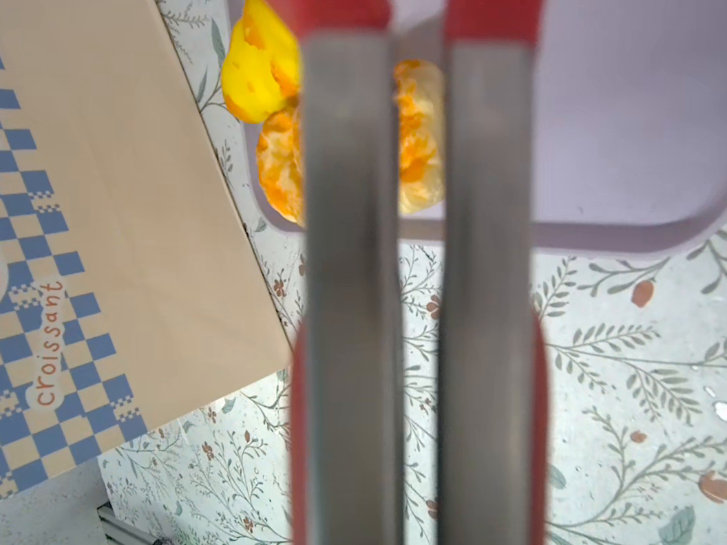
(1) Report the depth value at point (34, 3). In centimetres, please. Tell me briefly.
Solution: In this image, the depth of point (34, 3) is roughly 30.5 cm.
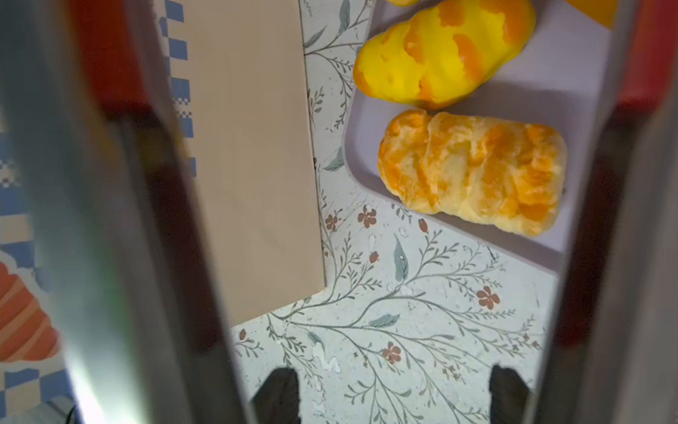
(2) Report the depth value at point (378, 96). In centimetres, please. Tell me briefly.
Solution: In this image, the depth of point (378, 96) is roughly 28.1 cm.
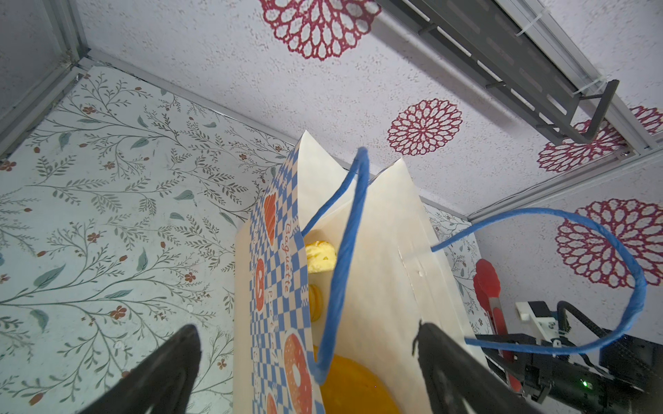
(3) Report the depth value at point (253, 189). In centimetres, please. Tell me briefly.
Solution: In this image, the depth of point (253, 189) is roughly 47.1 cm.
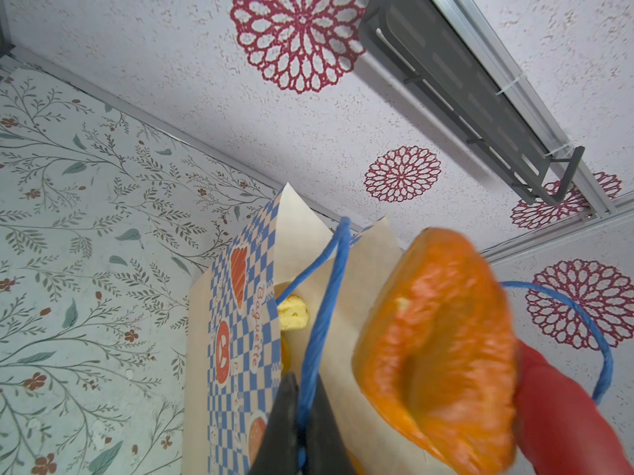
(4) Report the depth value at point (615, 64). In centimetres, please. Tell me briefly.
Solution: In this image, the depth of point (615, 64) is roughly 42.7 cm.
